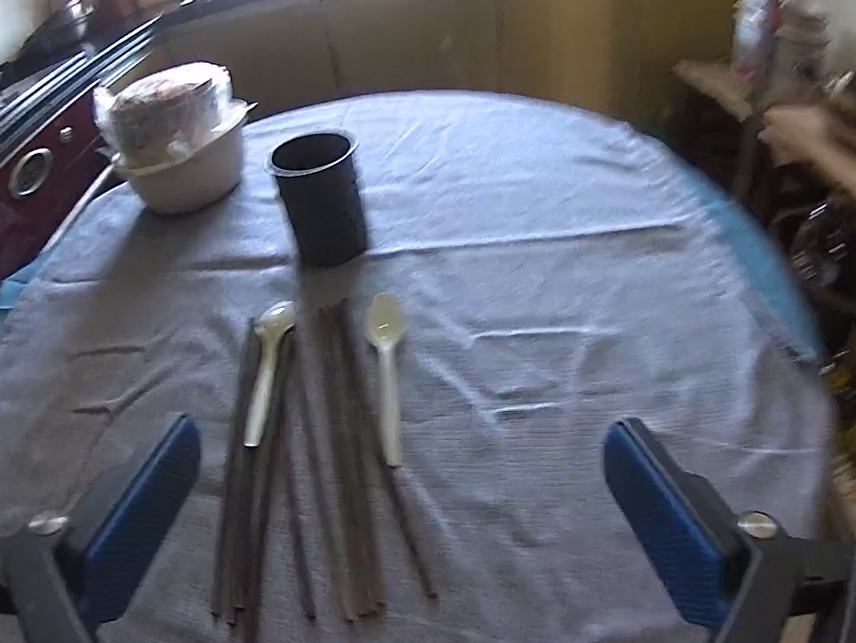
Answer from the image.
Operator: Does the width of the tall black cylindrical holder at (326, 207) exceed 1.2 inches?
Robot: Yes.
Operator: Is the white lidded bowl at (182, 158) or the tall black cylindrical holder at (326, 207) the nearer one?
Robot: The tall black cylindrical holder.
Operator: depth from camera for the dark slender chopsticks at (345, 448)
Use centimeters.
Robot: Roughly 31.8 centimeters.
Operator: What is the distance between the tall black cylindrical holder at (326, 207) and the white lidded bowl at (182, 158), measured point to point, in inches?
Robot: Roughly 8.3 inches.
